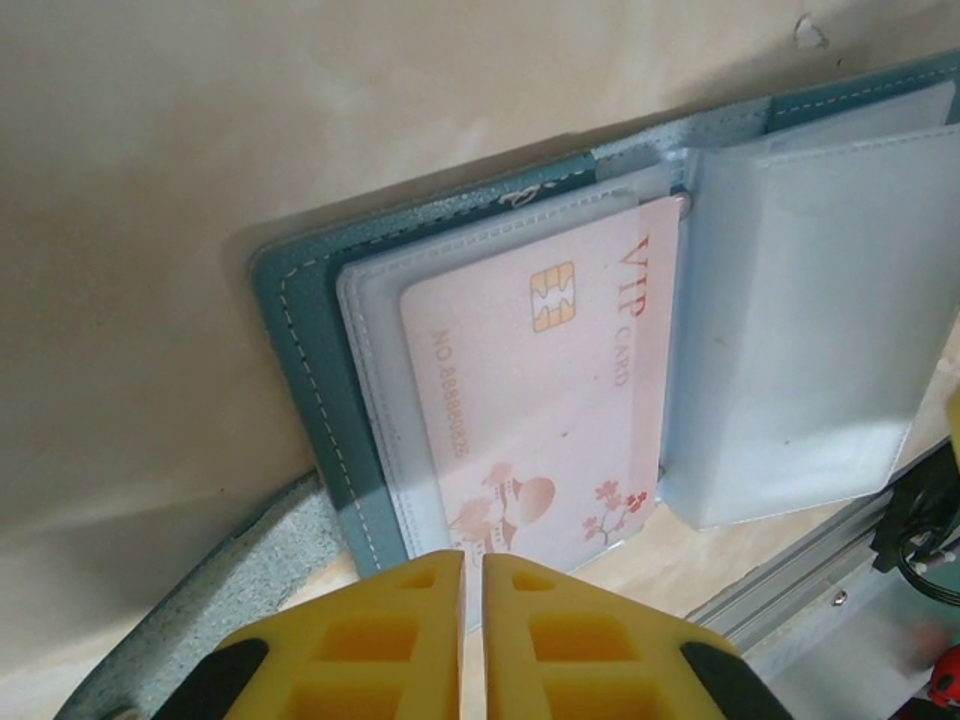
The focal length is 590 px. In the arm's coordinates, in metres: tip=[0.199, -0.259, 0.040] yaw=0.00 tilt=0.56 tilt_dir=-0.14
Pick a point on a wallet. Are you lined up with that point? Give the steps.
Wallet: pixel (308, 405)
Where the gripper would land: (420, 508)
Offset right in the image ≈ -0.016 m
Offset up in the image ≈ 0.025 m
Image right, in the arm's axes = (cos(yaw), sin(yaw)) = (cos(0.00), sin(0.00)) = (1.000, 0.000)
Image up, in the arm's axes = (-sin(yaw), cos(yaw)) = (0.000, 1.000)
Move = offset right × image right + offset up × image up = -0.016 × (1.000, 0.000) + 0.025 × (0.000, 1.000) = (-0.016, 0.025) m
Goal = tip + move = (0.199, -0.259) + (-0.016, 0.025) = (0.183, -0.234) m
Distance to move = √((-0.016)² + 0.025²) = 0.030 m
Lined up (within 0.02 m)? 0.030 ≥ 0.02, so no
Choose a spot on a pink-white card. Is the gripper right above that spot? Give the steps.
Pink-white card: pixel (540, 405)
Where the gripper would land: (420, 508)
Offset right in the image ≈ 0.025 m
Offset up in the image ≈ 0.014 m
Image right, in the arm's axes = (cos(yaw), sin(yaw)) = (cos(0.00), sin(0.00)) = (1.000, 0.000)
Image up, in the arm's axes = (-sin(yaw), cos(yaw)) = (0.000, 1.000)
Move = offset right × image right + offset up × image up = 0.025 × (1.000, 0.000) + 0.014 × (0.000, 1.000) = (0.025, 0.014) m
Goal = tip + move = (0.199, -0.259) + (0.025, 0.014) = (0.224, -0.245) m
Distance to move = √(0.025² + 0.014²) = 0.029 m
Lined up (within 0.02 m)? 0.029 ≥ 0.02, so no
